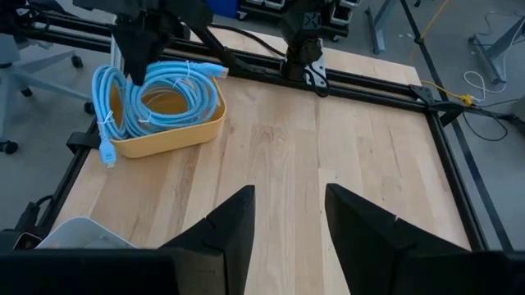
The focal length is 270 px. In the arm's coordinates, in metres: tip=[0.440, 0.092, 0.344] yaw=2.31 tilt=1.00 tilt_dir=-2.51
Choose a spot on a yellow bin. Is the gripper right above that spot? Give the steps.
Yellow bin: pixel (176, 130)
Going straight down, the gripper lands: below the picture
Gap right in the picture: about -0.116 m
Gap up in the picture: about 0.233 m
Picture right, in the arm's axes = (cos(yaw), sin(yaw)) = (cos(2.31), sin(2.31)) = (-0.674, 0.739)
Picture up, in the arm's axes = (-sin(yaw), cos(yaw)) = (-0.739, -0.674)
Move = gap right * picture right + gap up * picture up = -0.116 * (-0.674, 0.739) + 0.233 * (-0.739, -0.674) = (-0.094, -0.243) m
Target = tip + move = (0.440, 0.092) + (-0.094, -0.243) = (0.346, -0.151) m
Distance to move = sqrt((-0.094)^2 + (-0.243)^2) = 0.261 m
Lined up (within 0.02 m)? 0.261 >= 0.02, so no
